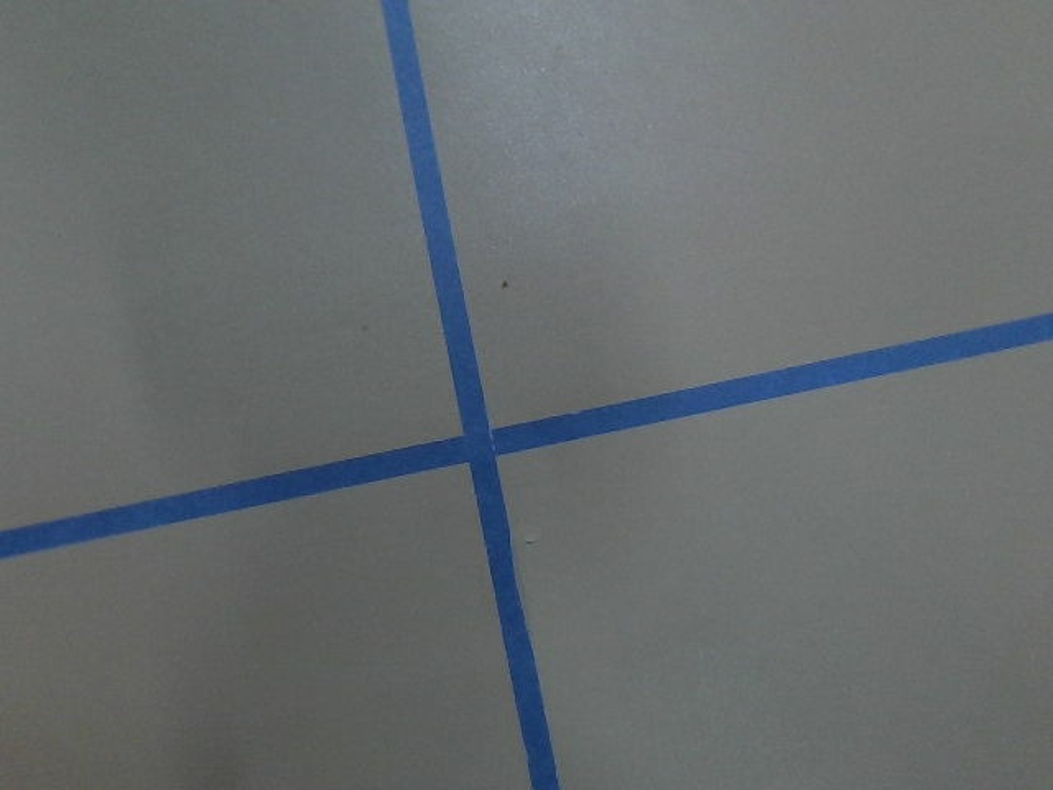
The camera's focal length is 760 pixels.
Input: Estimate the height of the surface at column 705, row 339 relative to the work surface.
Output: Approximately 0.0 in
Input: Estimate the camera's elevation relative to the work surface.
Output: Approximately 11.2 in
